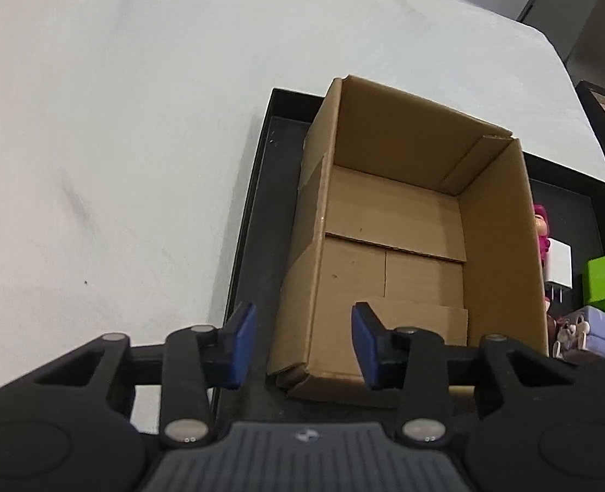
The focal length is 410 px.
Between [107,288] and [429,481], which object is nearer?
[429,481]

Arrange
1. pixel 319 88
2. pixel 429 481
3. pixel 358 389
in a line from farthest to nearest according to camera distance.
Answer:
pixel 319 88, pixel 358 389, pixel 429 481

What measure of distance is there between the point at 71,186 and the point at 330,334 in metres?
0.222

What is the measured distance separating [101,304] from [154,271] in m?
0.043

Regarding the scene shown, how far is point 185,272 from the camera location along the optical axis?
0.266 m

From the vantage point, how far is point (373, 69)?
1.324 feet

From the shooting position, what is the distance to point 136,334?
241mm

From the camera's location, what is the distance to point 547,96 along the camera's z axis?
461 millimetres

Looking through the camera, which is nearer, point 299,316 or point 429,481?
point 429,481

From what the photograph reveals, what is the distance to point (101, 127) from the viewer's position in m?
0.304

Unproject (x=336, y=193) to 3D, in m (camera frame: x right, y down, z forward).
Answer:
(0.026, -0.039, 0.303)

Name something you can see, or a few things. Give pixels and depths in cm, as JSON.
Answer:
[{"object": "empty cardboard box", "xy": [419, 243], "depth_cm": 30.1}]

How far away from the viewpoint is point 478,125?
25.9cm

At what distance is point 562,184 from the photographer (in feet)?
1.218

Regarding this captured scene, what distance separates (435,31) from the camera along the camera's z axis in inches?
18.53

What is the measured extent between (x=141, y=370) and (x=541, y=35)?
29.70 inches

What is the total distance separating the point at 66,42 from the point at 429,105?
374 millimetres

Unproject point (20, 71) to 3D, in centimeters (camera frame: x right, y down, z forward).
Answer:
(-29.3, -17.4, 31.4)
